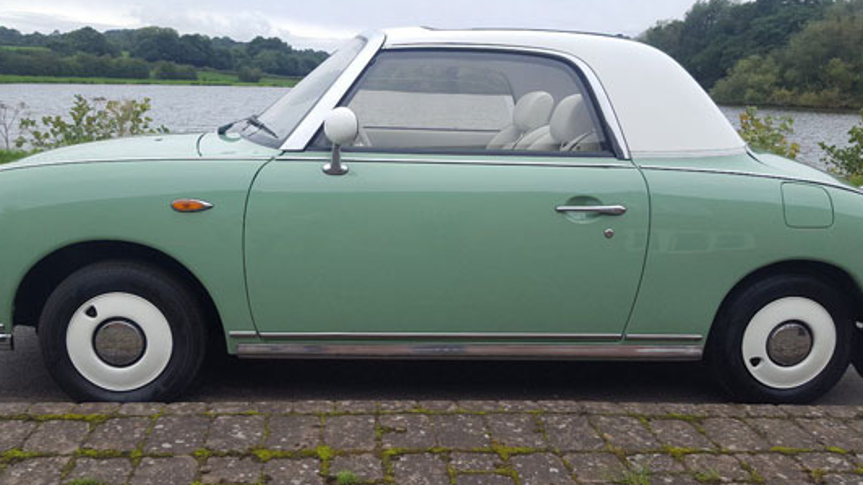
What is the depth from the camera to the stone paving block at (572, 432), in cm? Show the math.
Edges: (545, 432), (597, 432)
Actual size parallel to the image plane ≈ 19.4 cm
Apparent size = 597 - 545 = 52 px
Focal length ≈ 850 px
Depth = focal length · actual size / apparent size = 850 · 19.4 / 52 = 317.1 cm
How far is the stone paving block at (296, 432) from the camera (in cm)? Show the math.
Edges: (265, 440), (320, 439)
Actual size parallel to the image plane ≈ 19.7 cm
Apparent size = √((320 - 265)² + (440 - 439)²) = 55 px
Depth = focal length · actual size / apparent size = 850 · 19.7 / 55 = 304.5 cm
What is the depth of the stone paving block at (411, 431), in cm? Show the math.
Edges: (379, 431), (436, 432)
Actual size parallel to the image plane ≈ 20.8 cm
Apparent size = √((436 - 379)² + (432 - 431)²) = 57 px
Depth = focal length · actual size / apparent size = 850 · 20.8 / 57 = 310.2 cm
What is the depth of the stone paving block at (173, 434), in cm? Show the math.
Edges: (149, 433), (206, 433)
Actual size parallel to the image plane ≈ 20.4 cm
Apparent size = 206 - 149 = 57 px
Depth = focal length · actual size / apparent size = 850 · 20.4 / 57 = 304.2 cm
